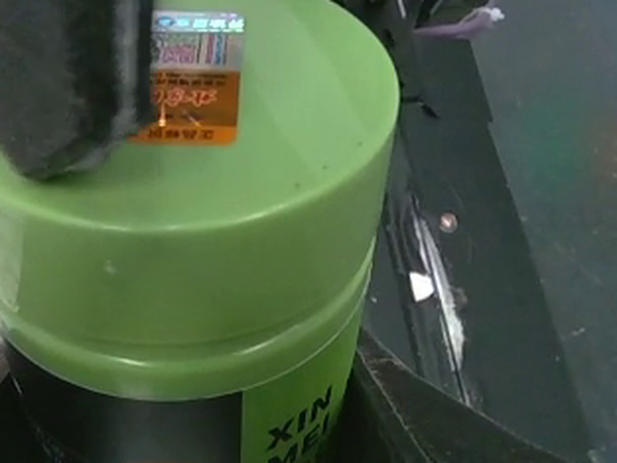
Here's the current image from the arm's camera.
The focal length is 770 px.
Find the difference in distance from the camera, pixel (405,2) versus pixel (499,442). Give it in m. 0.424
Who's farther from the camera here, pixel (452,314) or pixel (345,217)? pixel (452,314)
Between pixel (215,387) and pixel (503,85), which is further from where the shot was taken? pixel (503,85)
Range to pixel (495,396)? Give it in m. 0.392
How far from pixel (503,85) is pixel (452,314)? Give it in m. 0.170
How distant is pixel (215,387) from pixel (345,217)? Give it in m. 0.024
